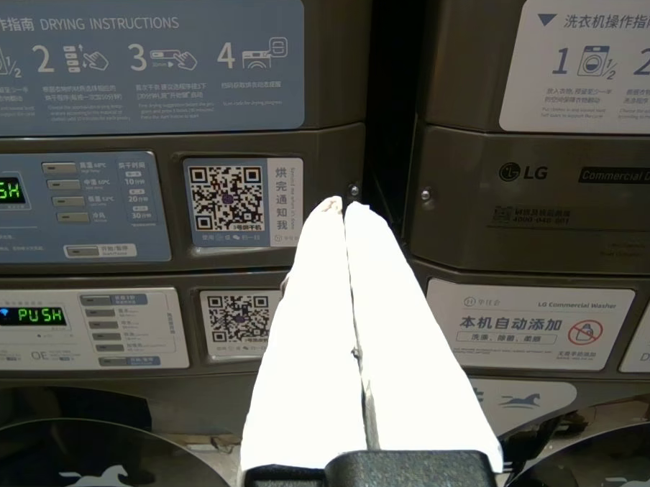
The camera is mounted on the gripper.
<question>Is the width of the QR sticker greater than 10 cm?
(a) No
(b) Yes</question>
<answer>(a)</answer>
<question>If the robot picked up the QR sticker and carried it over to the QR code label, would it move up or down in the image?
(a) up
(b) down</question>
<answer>(b)</answer>
